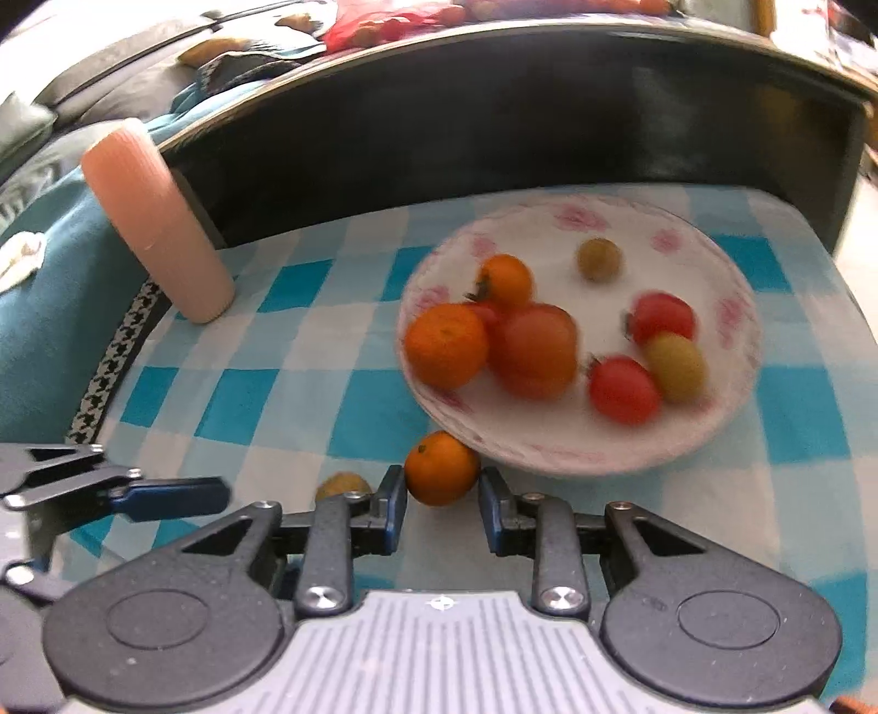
Question: Let's figure out how wide the small orange located at [442, 467] is. Report lengths in inches. Roughly is fine. Write numbers in words.
Answer: One inch.

Question: Need the closer of the white flowered plate located at [714, 423] and the pink ribbed cylinder located at [159, 220] to the camera.
Answer: The white flowered plate.

